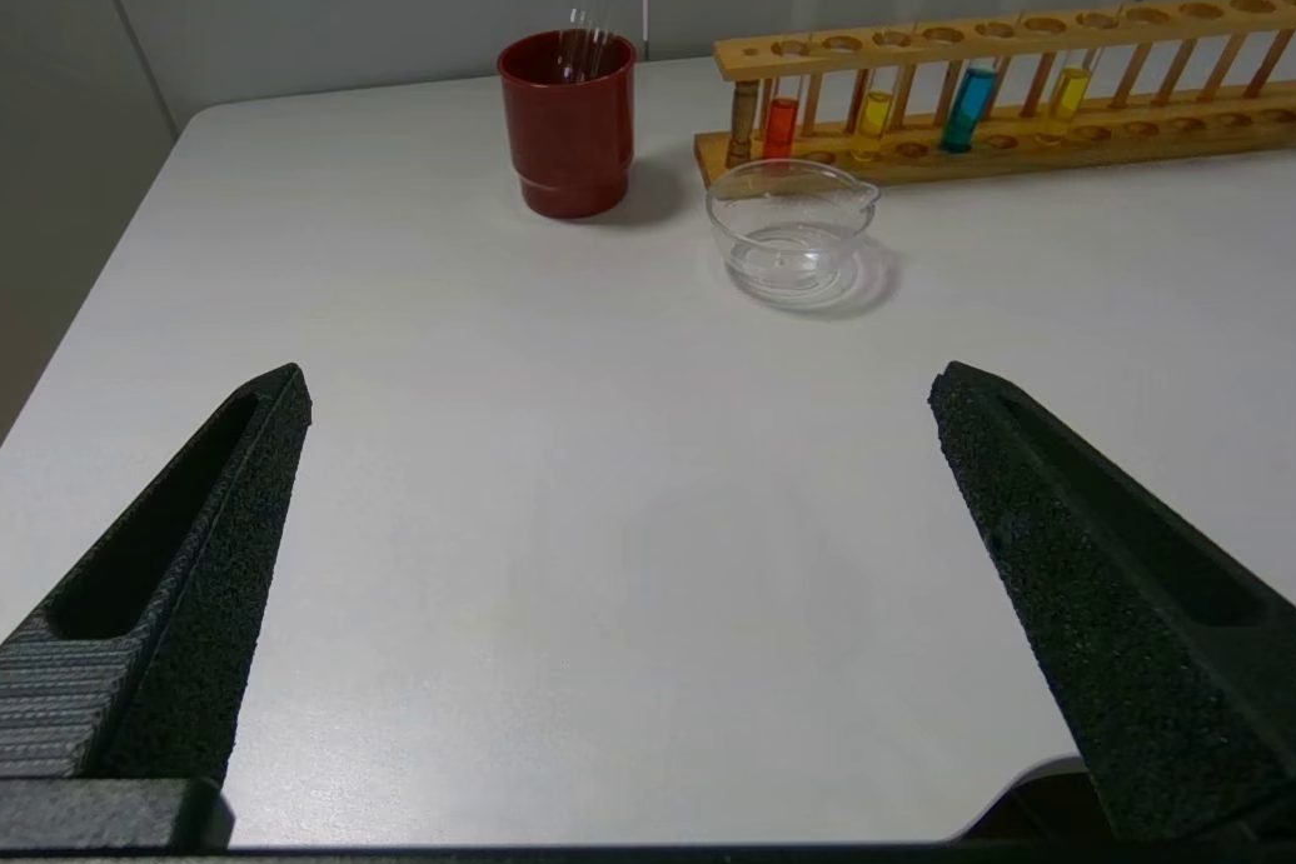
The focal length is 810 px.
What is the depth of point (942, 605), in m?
0.305
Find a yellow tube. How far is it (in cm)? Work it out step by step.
Position in the image: (878, 101)
Opposite edges: (863, 160), (879, 91)
Apparent size = √((879 - 863)² + (160 - 91)²) = 71 px
True size ≈ 4.1 cm
Depth = focal length × true size / apparent size = 810 × 4.1 / 71 = 46.8 cm
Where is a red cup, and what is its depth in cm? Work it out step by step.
Position in the image: (567, 120)
Opposite edges: (507, 123), (632, 127)
Apparent size = √((632 - 507)² + (127 - 123)²) = 125 px
True size ≈ 7.4 cm
Depth = focal length × true size / apparent size = 810 × 7.4 / 125 = 48.0 cm
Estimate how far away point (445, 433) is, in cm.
39.0
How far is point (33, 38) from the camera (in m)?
0.638
